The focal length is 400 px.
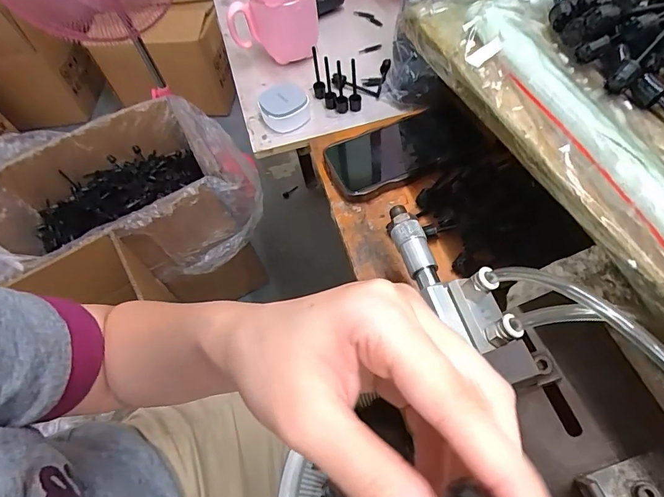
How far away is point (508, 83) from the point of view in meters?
0.263

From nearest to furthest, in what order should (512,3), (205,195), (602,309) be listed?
(602,309) → (512,3) → (205,195)

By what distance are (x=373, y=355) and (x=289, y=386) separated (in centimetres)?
3.0

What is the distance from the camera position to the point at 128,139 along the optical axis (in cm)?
101.1

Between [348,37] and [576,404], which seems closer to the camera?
[576,404]

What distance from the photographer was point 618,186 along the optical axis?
20.2 cm

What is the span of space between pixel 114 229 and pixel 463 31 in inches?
27.94

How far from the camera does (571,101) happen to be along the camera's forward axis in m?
0.234

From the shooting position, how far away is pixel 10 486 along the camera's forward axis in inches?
8.28

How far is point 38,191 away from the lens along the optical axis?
0.989 meters

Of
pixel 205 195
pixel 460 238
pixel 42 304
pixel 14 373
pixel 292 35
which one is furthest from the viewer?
pixel 205 195

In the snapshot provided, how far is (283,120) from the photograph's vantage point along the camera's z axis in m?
0.474

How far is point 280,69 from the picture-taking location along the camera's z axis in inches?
21.25

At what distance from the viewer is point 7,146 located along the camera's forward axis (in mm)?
926

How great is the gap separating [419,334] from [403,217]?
0.191 meters

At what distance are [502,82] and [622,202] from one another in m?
0.115

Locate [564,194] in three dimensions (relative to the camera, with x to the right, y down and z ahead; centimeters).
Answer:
(13.1, -3.0, 22.0)

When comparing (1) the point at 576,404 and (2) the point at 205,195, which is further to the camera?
(2) the point at 205,195

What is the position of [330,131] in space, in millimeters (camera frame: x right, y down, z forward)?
(-1, -135, 471)

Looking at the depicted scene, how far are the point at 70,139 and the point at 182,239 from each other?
0.375 metres

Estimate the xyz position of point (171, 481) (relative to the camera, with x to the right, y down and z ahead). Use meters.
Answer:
(-0.150, 0.220, 0.380)

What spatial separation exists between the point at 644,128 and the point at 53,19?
1083mm

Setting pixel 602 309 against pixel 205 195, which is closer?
pixel 602 309
